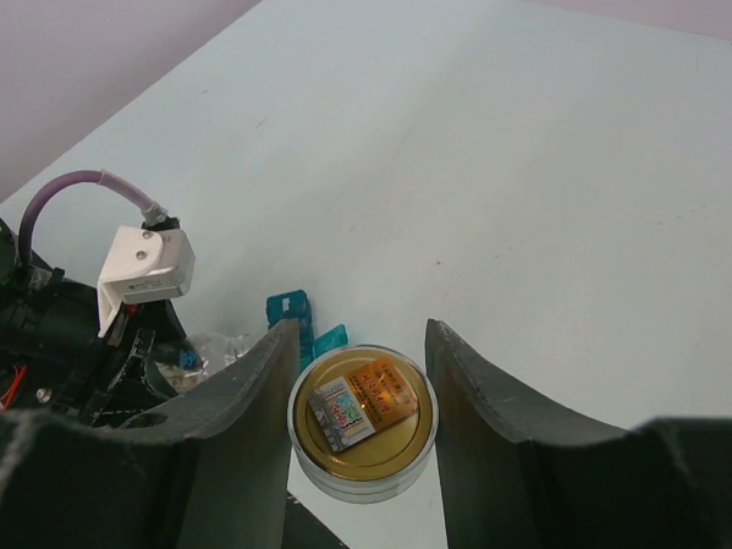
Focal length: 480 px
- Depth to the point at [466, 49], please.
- 660 millimeters
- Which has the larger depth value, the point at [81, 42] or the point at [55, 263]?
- the point at [81, 42]
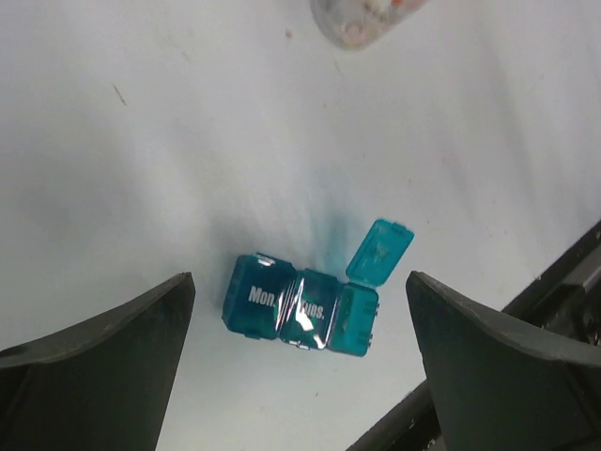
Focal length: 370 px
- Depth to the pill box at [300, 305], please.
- 190 millimeters
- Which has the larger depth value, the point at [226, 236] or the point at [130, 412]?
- the point at [226, 236]
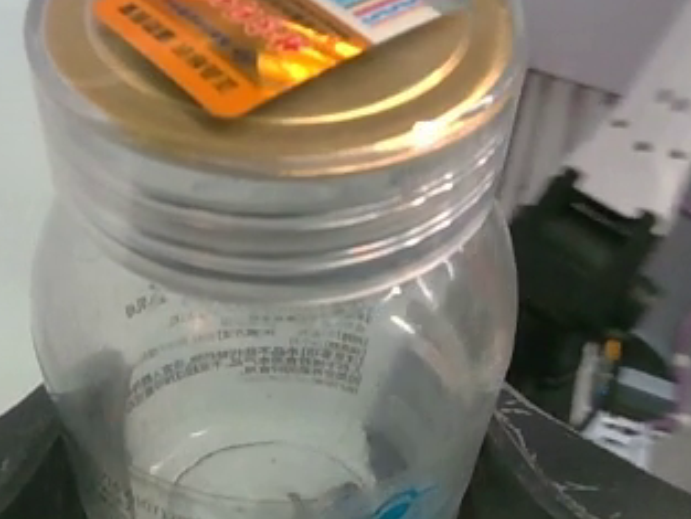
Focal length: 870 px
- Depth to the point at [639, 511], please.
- 84 millimeters
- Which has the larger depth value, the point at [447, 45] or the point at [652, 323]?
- the point at [652, 323]
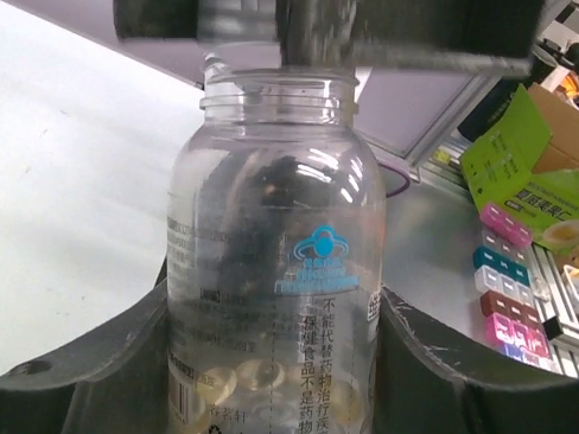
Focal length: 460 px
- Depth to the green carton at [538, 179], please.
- 730 millimeters
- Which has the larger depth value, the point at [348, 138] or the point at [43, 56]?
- the point at [43, 56]
